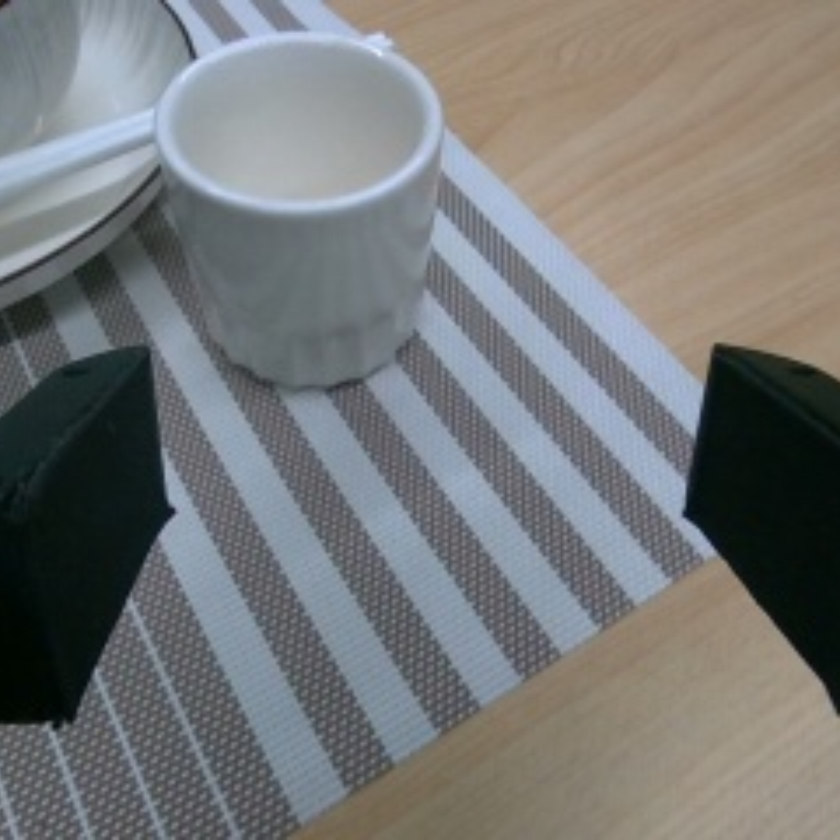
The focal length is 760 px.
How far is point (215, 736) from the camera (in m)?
0.17
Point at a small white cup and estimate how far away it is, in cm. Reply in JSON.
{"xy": [302, 113], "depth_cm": 19.9}
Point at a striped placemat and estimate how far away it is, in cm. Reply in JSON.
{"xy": [425, 523], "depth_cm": 19.2}
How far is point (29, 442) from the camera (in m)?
0.08
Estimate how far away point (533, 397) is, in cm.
21.3
